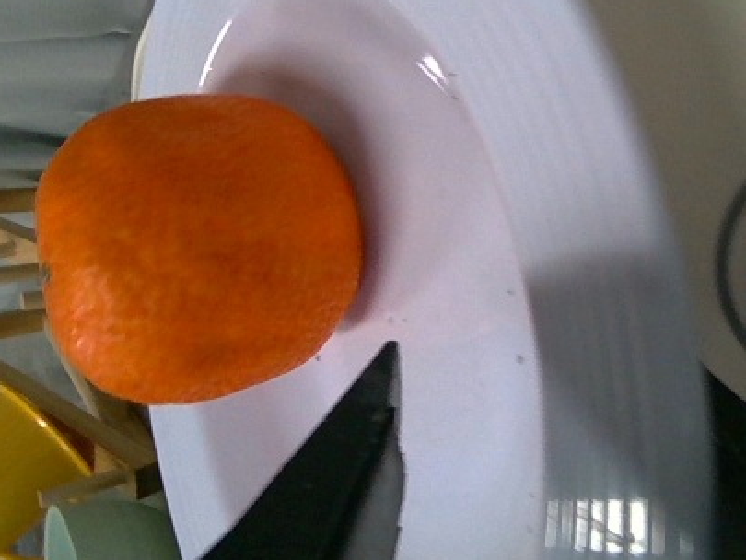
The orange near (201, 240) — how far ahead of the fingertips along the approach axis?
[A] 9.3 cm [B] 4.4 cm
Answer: [B]
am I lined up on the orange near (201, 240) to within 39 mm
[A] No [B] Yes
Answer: [A]
